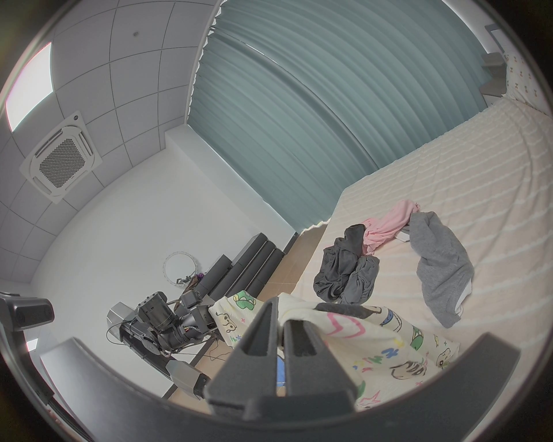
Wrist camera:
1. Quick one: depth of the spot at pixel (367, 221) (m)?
Around 0.70 metres.
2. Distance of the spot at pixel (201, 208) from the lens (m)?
That's 2.27 metres.
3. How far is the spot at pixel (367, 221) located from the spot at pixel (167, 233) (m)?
My estimate is 2.42 metres.
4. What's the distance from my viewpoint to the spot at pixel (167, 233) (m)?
I'd say 1.91 metres.
